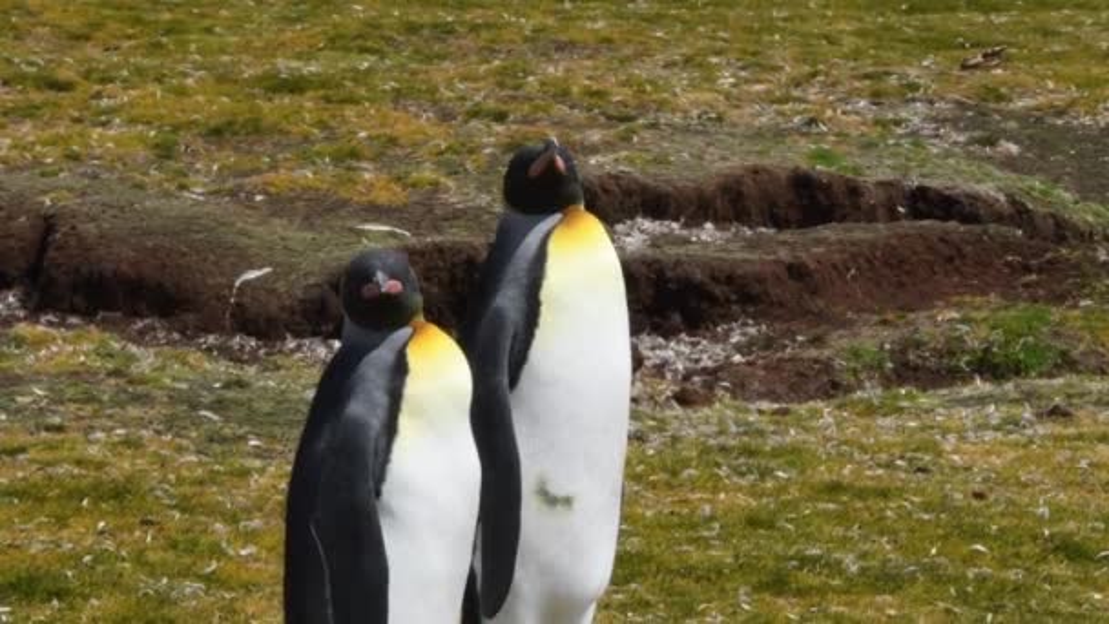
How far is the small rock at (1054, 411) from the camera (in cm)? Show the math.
Endpoints: (1039, 413), (1073, 413)
True size: about 32.6 cm
Size in the image = 1073 - 1039 = 34 px
Focal length: about 2020 px
Distance from the camera = focal length * true size / size in the image = 2020 * 32.6 / 34 = 1936.8 cm
